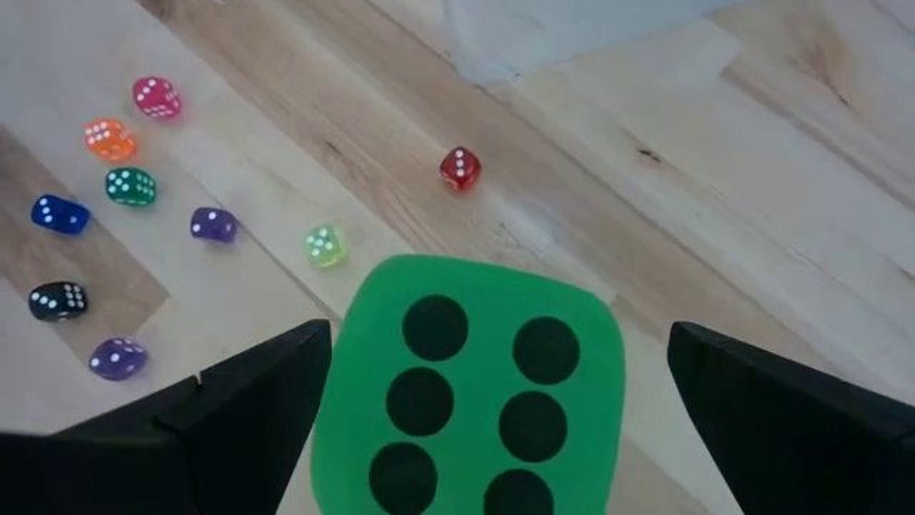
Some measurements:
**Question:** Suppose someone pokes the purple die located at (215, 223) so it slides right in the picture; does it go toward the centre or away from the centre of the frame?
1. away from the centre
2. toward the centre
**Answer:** 2

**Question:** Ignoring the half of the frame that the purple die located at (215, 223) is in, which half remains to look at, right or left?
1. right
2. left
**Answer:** 1

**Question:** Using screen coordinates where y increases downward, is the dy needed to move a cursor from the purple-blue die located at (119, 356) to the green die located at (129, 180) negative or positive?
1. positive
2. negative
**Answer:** 2

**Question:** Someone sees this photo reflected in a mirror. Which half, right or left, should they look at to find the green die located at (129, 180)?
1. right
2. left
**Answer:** 1

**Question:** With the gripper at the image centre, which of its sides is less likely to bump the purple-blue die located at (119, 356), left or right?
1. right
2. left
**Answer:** 1

